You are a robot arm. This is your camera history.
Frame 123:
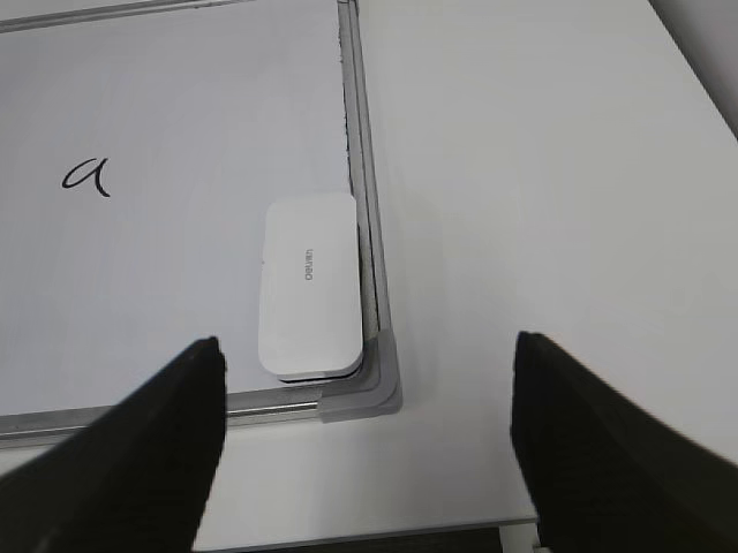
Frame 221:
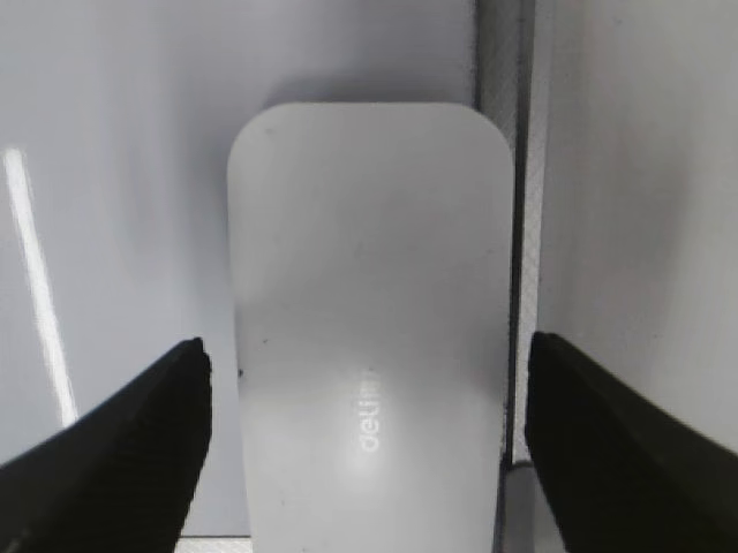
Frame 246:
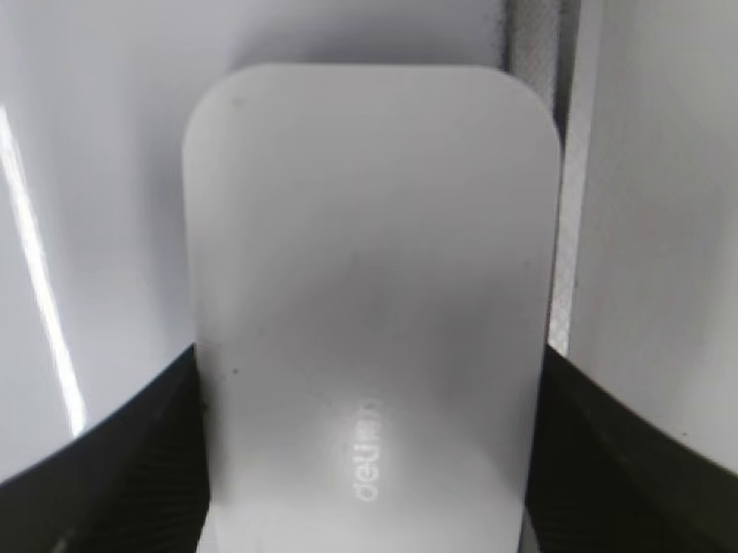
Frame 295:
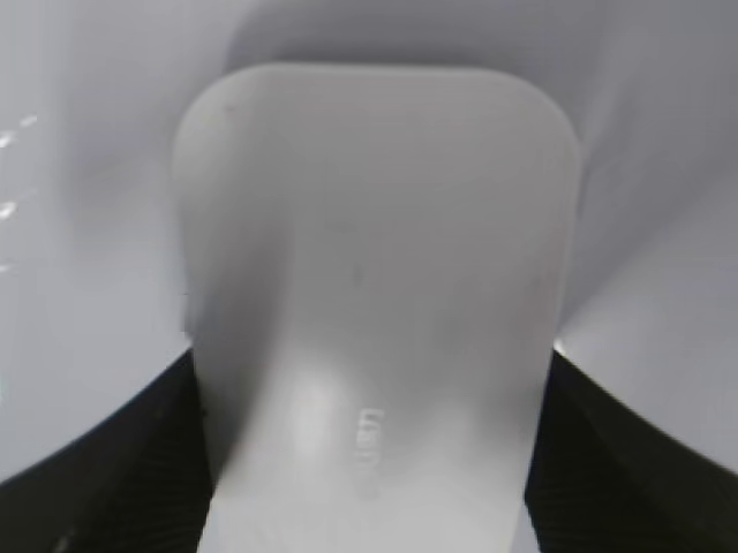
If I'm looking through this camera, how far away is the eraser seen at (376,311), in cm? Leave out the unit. 10.5
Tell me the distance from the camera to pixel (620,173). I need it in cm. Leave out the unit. 11.5
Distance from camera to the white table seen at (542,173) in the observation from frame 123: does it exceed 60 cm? no
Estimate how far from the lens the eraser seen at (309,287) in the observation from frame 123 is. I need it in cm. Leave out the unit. 34.4
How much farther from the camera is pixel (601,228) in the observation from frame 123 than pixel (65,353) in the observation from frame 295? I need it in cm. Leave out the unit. 24.0
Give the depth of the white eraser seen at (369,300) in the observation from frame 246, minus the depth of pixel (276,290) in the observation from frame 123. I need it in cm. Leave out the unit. -24.9
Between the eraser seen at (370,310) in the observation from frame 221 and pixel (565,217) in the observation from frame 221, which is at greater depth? pixel (565,217) in the observation from frame 221
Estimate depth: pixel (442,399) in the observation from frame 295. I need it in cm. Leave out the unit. 11.0
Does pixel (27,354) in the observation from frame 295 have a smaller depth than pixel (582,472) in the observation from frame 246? no
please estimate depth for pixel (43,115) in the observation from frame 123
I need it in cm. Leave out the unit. 48.9
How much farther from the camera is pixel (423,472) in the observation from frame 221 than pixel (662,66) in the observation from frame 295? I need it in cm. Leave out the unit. 3.8
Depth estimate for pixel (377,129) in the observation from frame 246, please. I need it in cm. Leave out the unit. 8.9
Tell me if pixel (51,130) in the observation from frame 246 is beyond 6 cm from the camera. yes
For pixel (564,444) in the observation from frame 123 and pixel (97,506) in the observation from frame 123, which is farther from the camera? pixel (564,444) in the observation from frame 123
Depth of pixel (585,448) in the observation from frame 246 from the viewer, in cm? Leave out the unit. 8.0
